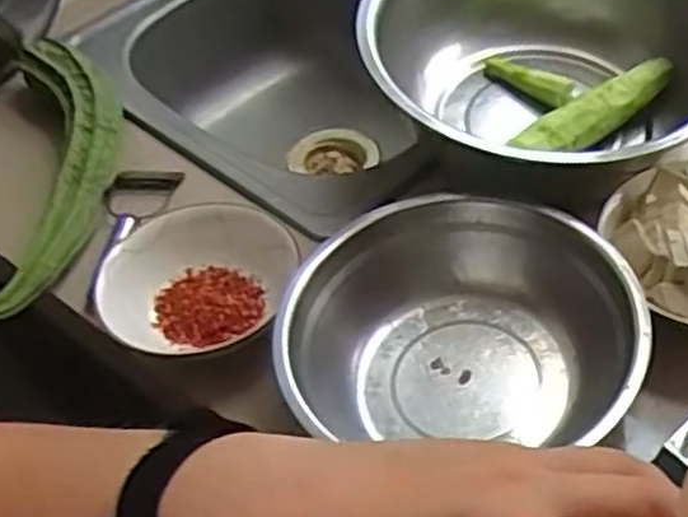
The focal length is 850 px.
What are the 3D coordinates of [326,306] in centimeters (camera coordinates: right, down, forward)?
(-1.0, 3.6, 63.3)

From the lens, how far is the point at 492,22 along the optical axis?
2.705 ft

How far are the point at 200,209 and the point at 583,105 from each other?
1.116ft

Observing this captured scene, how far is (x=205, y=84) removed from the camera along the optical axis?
1.056 metres

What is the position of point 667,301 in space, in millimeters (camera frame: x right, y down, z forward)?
(236, 30, 590)

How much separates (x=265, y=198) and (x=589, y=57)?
1.144 ft

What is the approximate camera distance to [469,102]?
32.42 inches

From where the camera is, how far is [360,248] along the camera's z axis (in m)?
0.664

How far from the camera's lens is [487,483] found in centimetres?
23.6

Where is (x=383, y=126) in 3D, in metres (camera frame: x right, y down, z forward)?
(0.056, -0.167, 1.114)

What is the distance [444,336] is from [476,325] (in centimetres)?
2.7

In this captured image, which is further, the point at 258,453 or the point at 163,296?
the point at 163,296

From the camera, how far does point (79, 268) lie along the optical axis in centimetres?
73.1

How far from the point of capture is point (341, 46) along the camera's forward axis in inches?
41.22

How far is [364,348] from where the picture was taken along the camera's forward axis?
0.650 m

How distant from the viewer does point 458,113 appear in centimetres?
80.6

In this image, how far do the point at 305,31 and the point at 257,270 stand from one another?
1.392 ft

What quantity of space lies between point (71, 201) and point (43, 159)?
15.6 cm

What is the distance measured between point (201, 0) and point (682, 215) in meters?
0.617
